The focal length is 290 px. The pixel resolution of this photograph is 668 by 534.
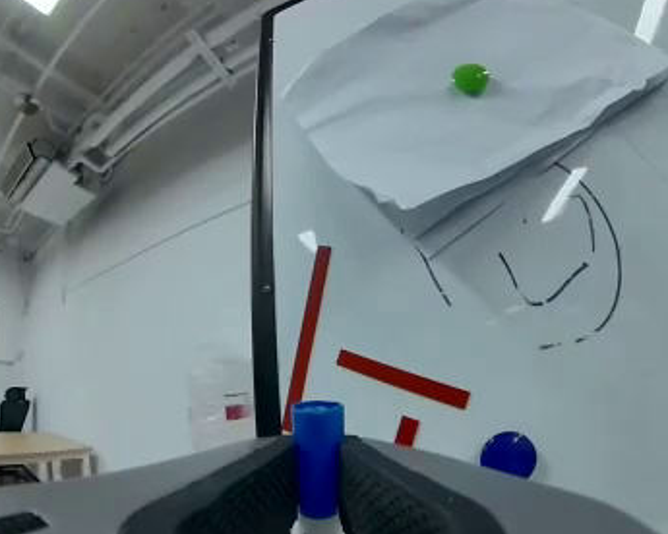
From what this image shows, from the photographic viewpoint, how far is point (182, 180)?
75.83 inches

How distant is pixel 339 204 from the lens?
0.704 ft

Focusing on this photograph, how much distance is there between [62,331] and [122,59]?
2488 millimetres

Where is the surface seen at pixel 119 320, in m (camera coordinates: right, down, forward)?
(-1.528, 0.357, 1.754)

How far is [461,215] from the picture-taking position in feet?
0.585

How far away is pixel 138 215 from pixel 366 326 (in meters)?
2.492

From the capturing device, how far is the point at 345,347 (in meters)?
0.179

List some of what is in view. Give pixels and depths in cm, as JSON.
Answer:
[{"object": "blue cap", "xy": [316, 459], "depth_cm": 9.9}]

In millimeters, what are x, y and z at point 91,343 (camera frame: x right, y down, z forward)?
(-1924, 578, 1847)

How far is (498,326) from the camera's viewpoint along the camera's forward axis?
0.151m

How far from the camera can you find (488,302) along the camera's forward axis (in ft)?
0.516

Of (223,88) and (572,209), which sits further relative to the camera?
(223,88)

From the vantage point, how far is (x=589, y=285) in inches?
5.44

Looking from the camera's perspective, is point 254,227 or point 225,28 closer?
point 254,227

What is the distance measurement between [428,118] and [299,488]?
9.68 inches

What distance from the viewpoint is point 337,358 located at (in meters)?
0.178

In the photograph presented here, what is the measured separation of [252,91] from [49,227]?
3267mm

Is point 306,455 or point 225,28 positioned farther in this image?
point 225,28
